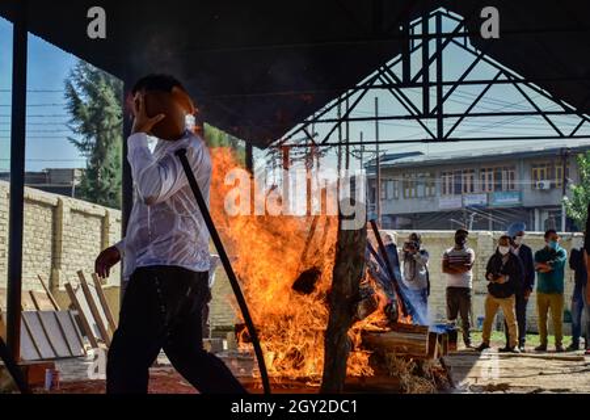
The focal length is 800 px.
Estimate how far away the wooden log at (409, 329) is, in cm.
601.2
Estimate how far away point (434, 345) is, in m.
6.20
